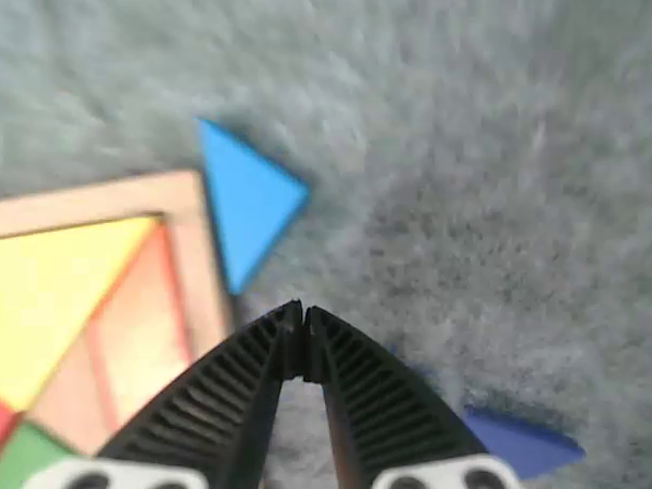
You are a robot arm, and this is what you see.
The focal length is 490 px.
> How far is the spot at pixel x=387, y=187 from where the picture was taken?
It's about 13.5 cm away.
> distance from camera to the spot at pixel x=69, y=323?
13.8 cm from the camera.
> How far away does the spot at pixel x=556, y=48 sit from the point where this was shot?
About 12.7 cm from the camera.
> For this image, determine the depth of the spot at pixel x=509, y=153.
Approximately 13.1 cm.
